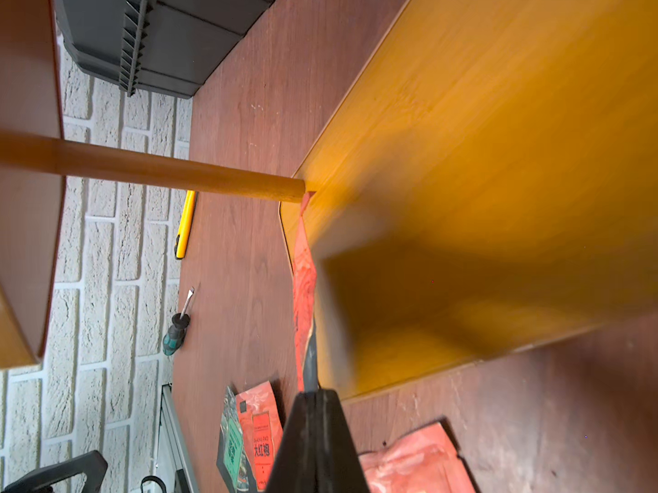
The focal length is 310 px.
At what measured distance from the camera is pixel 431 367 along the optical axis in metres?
0.124

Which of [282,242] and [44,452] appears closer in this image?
[282,242]

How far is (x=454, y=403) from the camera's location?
0.398 ft

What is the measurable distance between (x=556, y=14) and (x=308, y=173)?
0.461 ft

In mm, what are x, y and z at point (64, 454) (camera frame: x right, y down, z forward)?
(-497, 363, 566)

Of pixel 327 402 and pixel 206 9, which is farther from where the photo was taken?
pixel 206 9

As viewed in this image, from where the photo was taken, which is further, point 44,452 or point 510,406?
point 44,452

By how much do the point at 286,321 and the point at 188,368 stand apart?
0.340 meters

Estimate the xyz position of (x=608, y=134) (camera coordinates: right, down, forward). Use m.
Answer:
(0.071, -0.026, 0.079)

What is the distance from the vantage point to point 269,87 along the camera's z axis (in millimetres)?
269

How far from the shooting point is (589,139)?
0.271ft

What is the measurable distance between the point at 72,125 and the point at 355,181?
0.612 m

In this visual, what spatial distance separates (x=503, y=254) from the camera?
100 mm

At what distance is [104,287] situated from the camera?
0.576 metres

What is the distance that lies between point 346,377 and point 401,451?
3.9 centimetres

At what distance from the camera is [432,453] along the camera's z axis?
0.128 meters

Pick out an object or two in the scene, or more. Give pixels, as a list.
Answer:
- clamped tea bag (304,290)

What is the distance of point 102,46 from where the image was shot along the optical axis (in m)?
0.378
